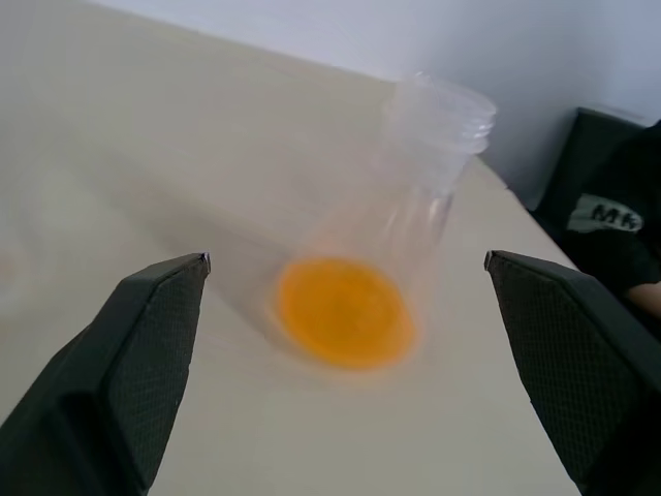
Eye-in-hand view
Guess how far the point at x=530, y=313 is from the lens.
8.1 centimetres.
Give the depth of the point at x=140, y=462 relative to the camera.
6.4 centimetres.
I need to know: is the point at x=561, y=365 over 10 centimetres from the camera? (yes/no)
No.
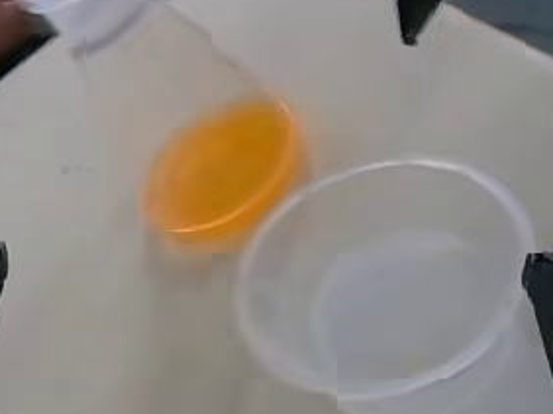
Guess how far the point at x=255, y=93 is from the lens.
44.8 centimetres.
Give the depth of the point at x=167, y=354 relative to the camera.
36.0 centimetres.
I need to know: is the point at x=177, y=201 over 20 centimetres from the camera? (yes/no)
Yes.
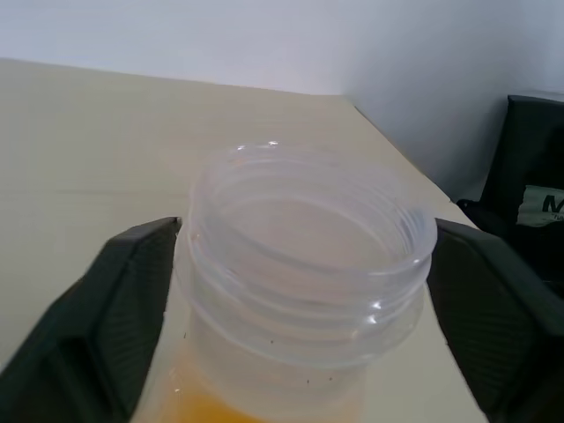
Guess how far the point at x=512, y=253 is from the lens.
7.1 centimetres.
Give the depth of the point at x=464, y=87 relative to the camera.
80.0 centimetres.
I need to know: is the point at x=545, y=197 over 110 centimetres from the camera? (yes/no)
No.
